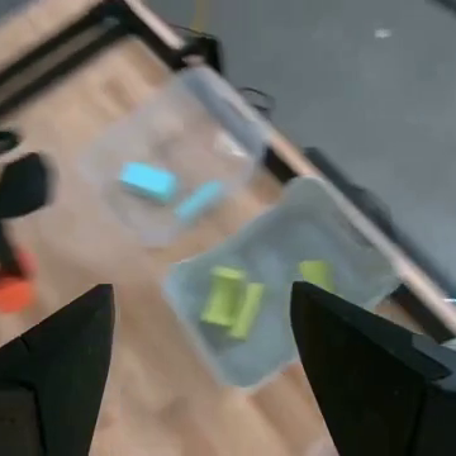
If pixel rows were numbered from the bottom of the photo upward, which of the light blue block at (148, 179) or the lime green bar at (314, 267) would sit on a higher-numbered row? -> the light blue block
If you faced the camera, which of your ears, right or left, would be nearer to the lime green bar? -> left
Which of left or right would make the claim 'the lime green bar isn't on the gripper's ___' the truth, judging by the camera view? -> left
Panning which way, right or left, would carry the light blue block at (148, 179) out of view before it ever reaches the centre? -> right
